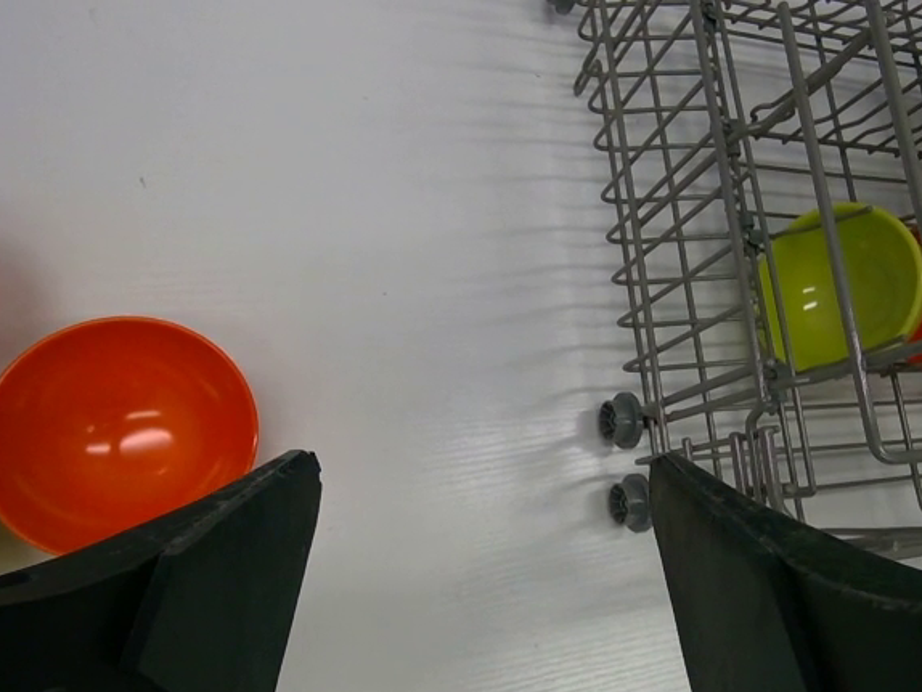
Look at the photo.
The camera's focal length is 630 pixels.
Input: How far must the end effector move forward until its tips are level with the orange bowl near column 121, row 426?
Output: 10.5 centimetres.
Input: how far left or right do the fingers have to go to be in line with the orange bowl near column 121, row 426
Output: 19.1 centimetres to the left.
